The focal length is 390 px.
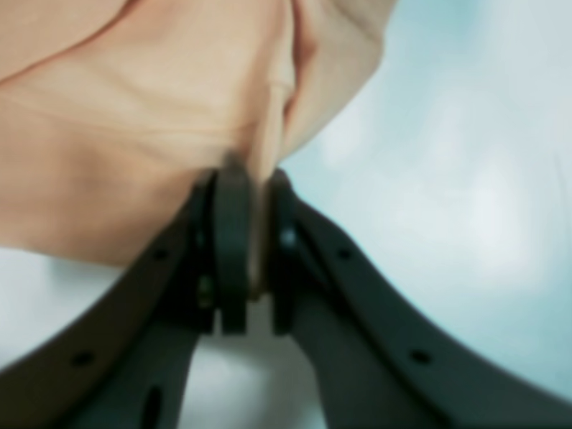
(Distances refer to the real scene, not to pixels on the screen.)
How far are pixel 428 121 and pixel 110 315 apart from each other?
0.332 ft

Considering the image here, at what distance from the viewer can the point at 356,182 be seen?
121 mm

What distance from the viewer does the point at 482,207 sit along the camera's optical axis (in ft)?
0.40

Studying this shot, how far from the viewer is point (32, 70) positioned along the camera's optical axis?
0.11m

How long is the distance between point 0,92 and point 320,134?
96 millimetres

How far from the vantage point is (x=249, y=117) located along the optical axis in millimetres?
114

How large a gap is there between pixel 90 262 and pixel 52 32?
0.07 meters

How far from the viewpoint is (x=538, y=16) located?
4.70 inches

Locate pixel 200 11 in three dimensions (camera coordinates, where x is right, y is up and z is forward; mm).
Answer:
(-24, 58, 111)

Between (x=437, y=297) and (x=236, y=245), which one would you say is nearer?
(x=236, y=245)

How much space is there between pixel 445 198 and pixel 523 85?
3.9cm

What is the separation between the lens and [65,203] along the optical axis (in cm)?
11.4

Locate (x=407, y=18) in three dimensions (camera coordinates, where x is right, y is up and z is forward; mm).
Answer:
(35, 57, 119)

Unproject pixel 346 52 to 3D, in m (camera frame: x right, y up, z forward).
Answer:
(0.017, 0.045, 0.112)

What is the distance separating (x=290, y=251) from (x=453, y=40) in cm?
8.2

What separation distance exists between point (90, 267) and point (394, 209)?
0.09 metres

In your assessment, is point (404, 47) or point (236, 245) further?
point (404, 47)

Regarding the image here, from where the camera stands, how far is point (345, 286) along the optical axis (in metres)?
0.07

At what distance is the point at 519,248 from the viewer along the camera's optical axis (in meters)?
0.12

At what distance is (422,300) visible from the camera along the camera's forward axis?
0.406ft
